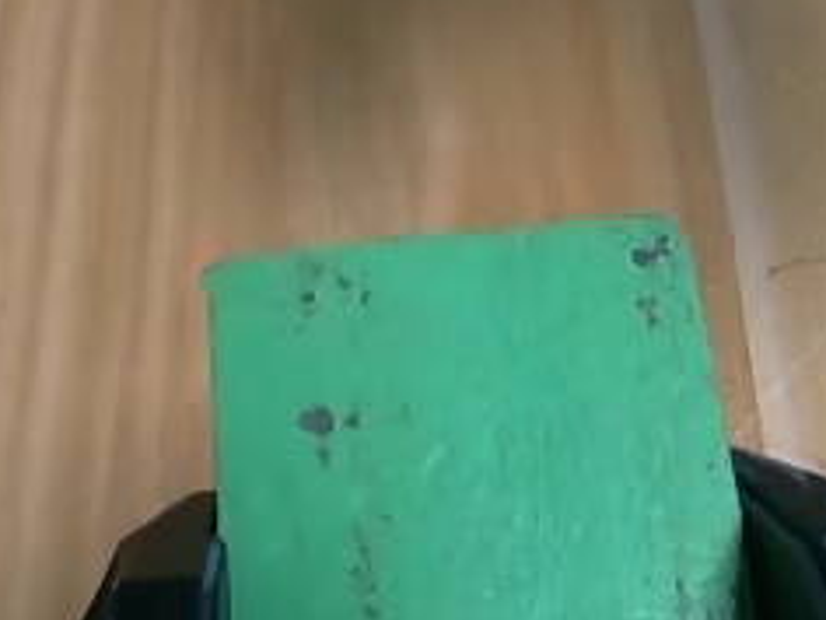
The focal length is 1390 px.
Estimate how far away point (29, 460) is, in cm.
23.3
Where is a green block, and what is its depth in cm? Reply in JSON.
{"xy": [477, 495], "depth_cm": 11.1}
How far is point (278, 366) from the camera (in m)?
0.117
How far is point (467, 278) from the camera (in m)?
0.118
